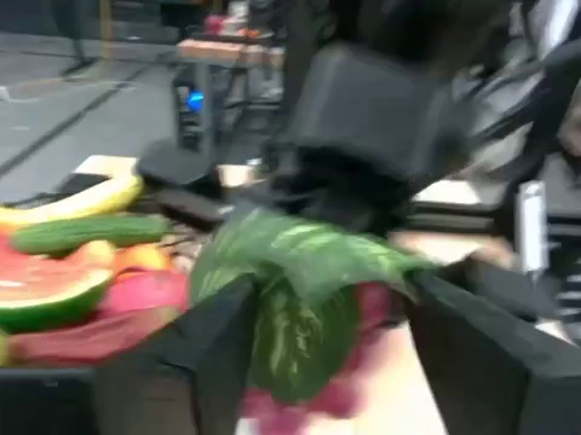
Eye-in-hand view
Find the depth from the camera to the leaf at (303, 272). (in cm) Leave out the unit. 10.9
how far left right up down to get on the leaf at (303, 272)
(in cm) left: 0.8 and up: 0.5
